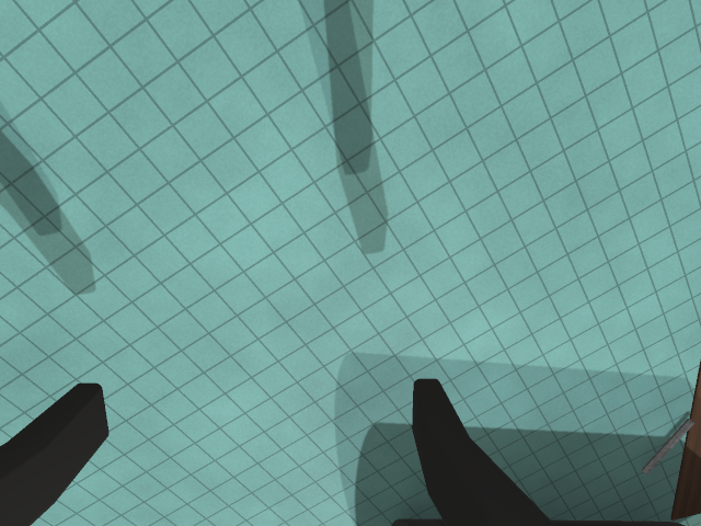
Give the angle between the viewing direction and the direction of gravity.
roughly 26 degrees
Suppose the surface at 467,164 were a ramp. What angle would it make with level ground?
roughly 0 degrees
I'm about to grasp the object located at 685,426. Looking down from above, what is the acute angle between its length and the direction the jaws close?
roughly 65 degrees
